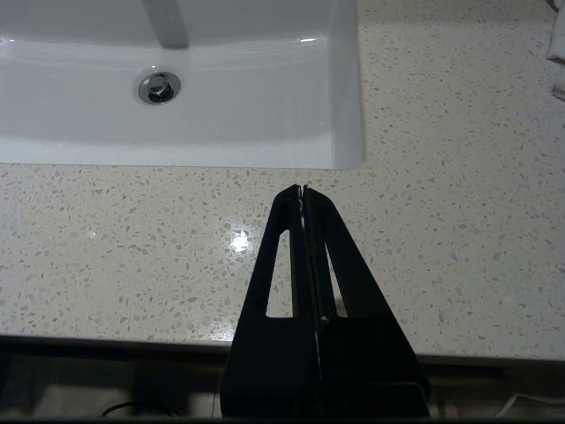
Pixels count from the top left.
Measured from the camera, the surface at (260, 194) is 9 in away.
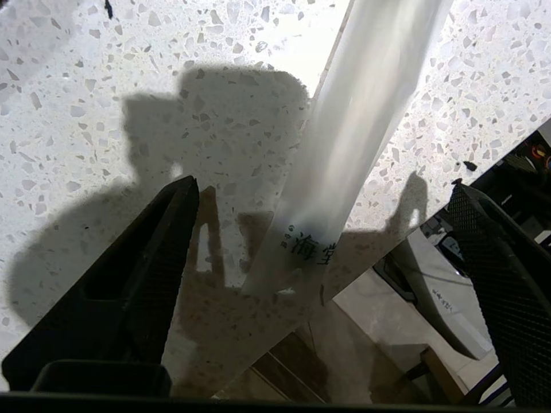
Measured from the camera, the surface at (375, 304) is 47 in away.
